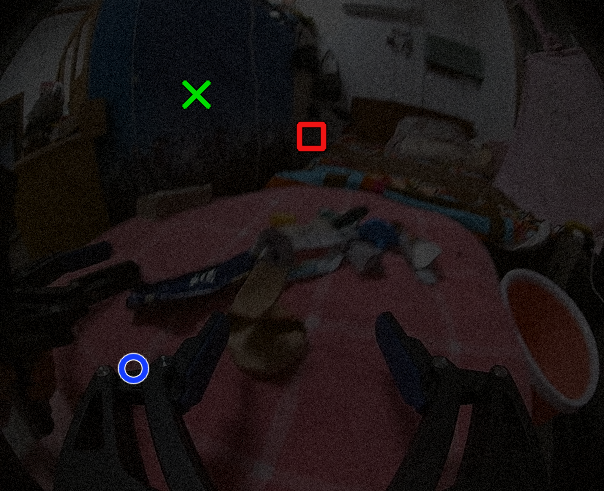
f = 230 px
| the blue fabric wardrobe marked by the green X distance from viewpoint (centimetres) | 74.3 |
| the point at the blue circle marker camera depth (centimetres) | 11.6 |
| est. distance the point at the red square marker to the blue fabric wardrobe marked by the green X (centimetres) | 153.3 |
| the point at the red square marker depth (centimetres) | 209.1 |
